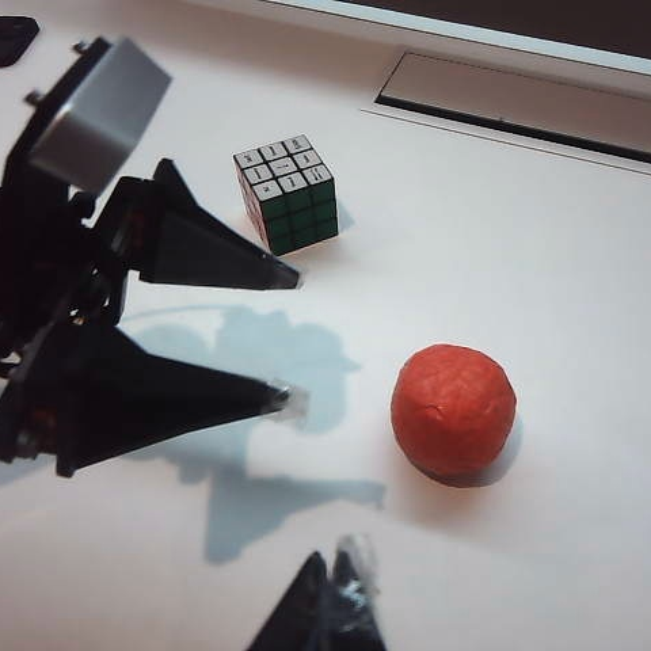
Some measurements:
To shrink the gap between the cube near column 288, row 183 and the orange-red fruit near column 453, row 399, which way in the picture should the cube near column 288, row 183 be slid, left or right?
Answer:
Right
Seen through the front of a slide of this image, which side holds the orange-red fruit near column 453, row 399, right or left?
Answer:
Right
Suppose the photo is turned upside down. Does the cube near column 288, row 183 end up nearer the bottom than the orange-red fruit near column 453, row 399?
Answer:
Yes
